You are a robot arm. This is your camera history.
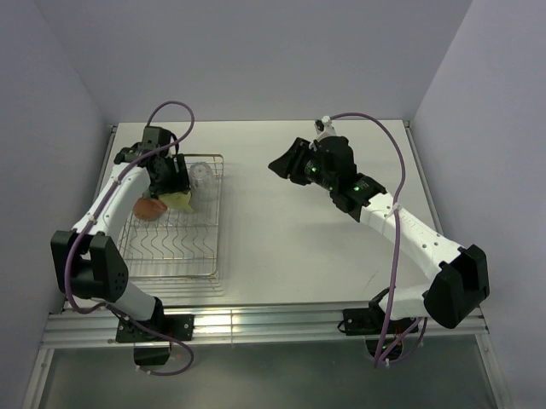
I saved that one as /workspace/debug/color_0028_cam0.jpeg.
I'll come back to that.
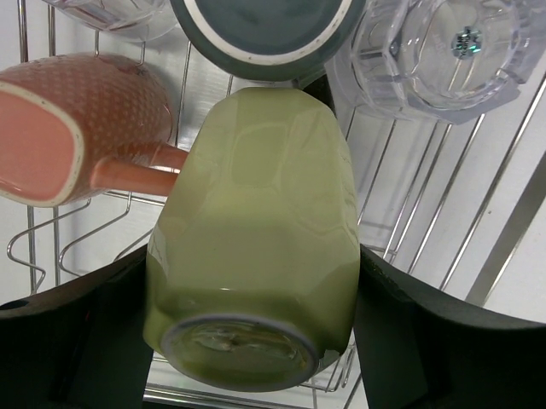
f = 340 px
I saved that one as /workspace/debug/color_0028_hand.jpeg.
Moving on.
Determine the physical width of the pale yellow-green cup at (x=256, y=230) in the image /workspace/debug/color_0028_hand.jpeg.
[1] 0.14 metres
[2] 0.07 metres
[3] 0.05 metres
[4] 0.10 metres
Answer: 2
